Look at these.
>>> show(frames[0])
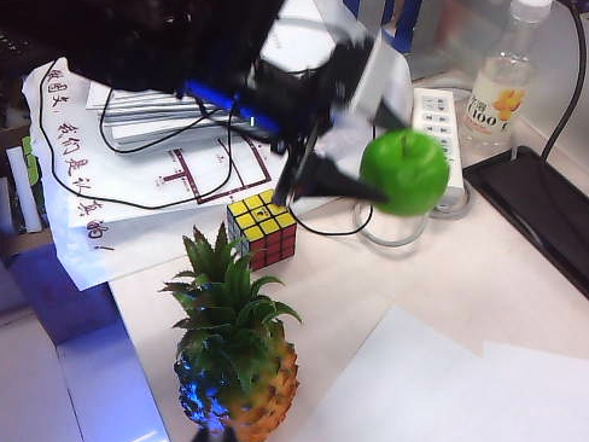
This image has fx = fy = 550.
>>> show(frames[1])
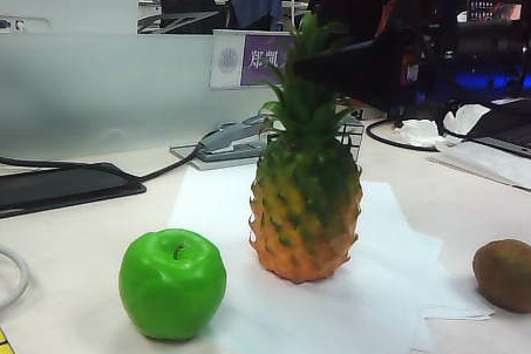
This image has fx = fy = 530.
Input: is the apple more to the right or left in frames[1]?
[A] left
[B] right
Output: A
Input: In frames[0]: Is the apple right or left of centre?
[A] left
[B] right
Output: B
